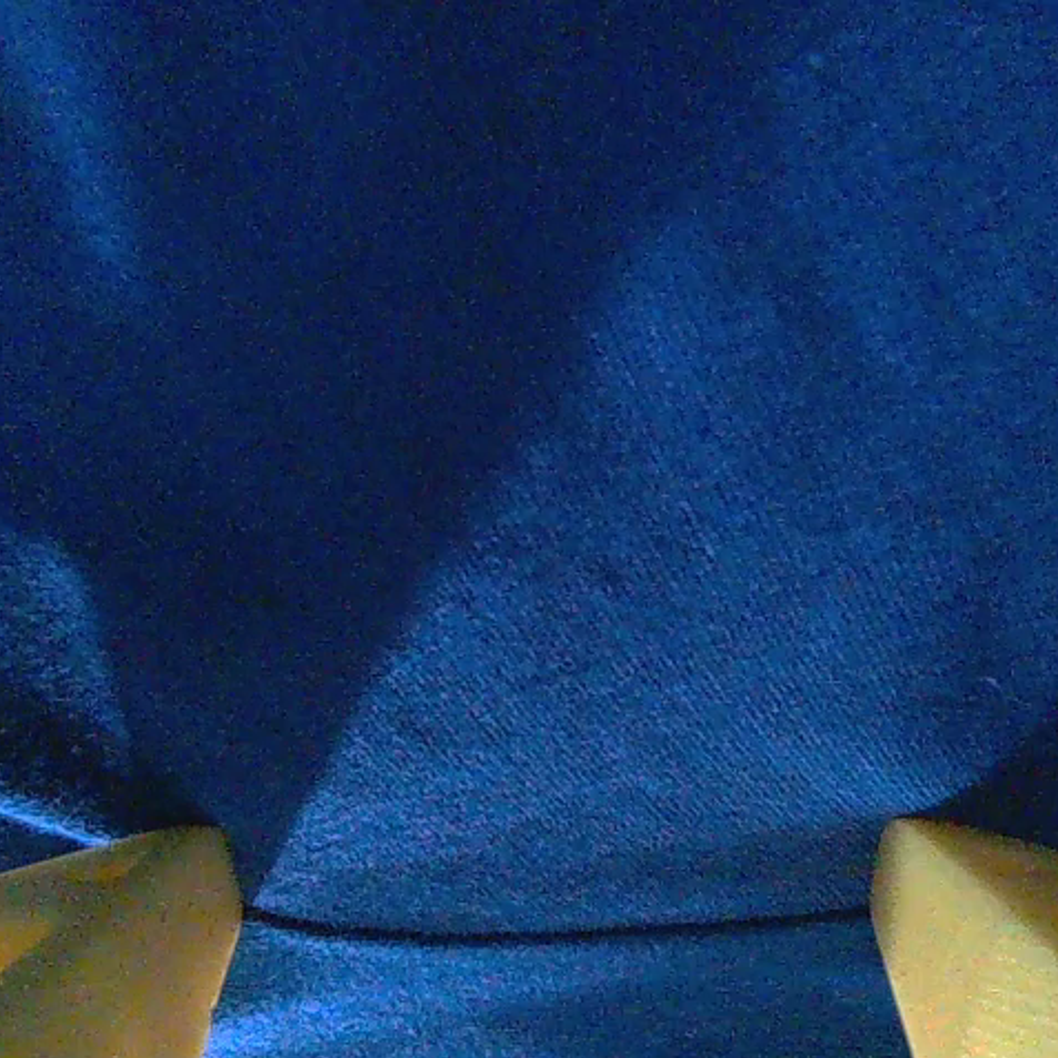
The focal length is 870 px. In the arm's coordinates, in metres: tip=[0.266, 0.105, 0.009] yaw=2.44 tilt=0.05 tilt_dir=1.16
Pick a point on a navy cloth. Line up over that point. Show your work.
Navy cloth: at (544, 466)
Going straight down, the gripper lands at: (553, 863)
Error right in the picture ≈ -0.001 m
Error up in the picture ≈ 0.049 m
Picture right, in the arm's axes = (cos(yaw), sin(yaw)) = (cos(2.44), sin(2.44)) = (-0.764, 0.645)
Picture up, in the arm's axes = (-sin(yaw), cos(yaw)) = (-0.645, -0.764)
Move = error right · picture right + error up · picture up = -0.001 · (-0.764, 0.645) + 0.049 · (-0.645, -0.764) = (-0.031, -0.038) m
Goal = tip + move = (0.266, 0.105) + (-0.031, -0.038) = (0.235, 0.067) m
Distance to move = √((-0.031)² + (-0.038)²) = 0.049 m
Lined up before moving (within 0.02 m)? 0.049 ≥ 0.02, so no
